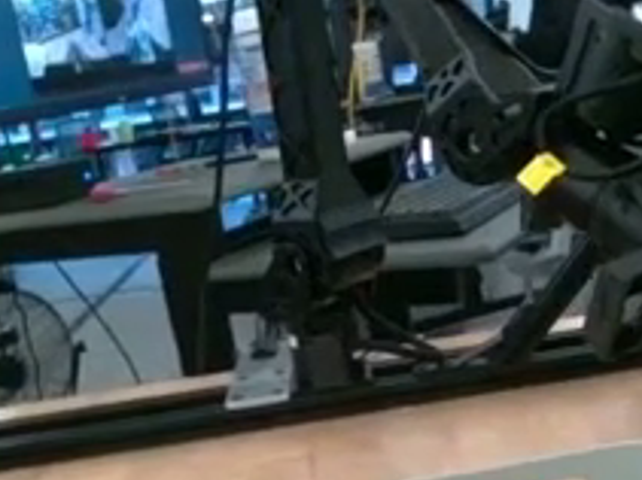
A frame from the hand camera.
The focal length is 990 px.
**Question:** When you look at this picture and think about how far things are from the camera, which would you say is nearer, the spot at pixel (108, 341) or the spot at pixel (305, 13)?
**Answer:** the spot at pixel (305, 13)

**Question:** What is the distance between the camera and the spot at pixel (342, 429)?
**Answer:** 73.4 cm

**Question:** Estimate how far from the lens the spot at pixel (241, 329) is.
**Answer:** 111.6 cm

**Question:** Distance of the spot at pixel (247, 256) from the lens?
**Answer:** 112.4 cm

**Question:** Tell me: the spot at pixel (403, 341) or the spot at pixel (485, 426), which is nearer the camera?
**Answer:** the spot at pixel (485, 426)

